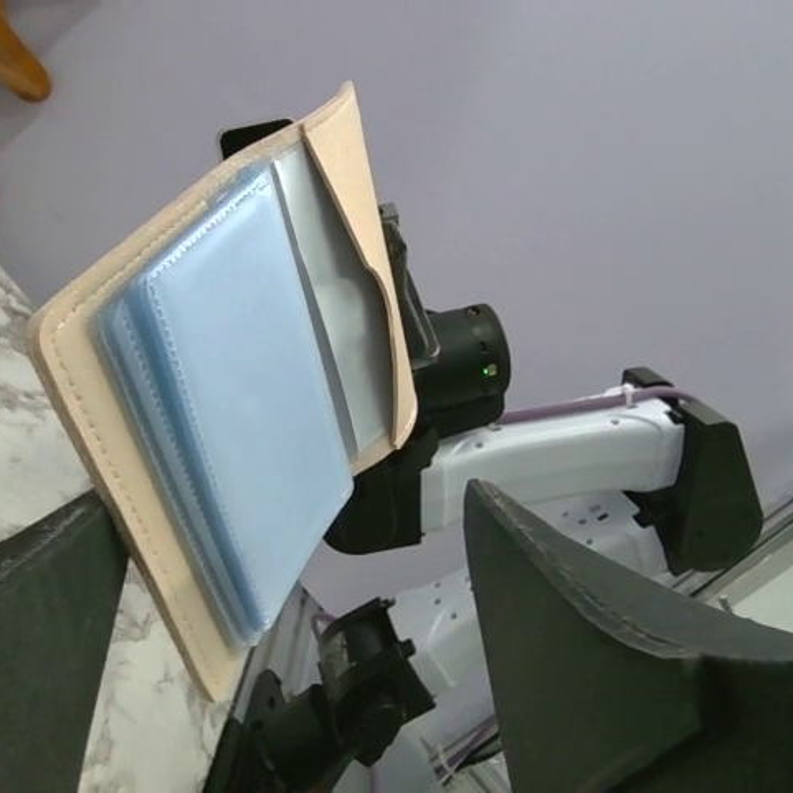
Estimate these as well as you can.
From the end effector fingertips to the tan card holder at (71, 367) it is 5.3 centimeters.
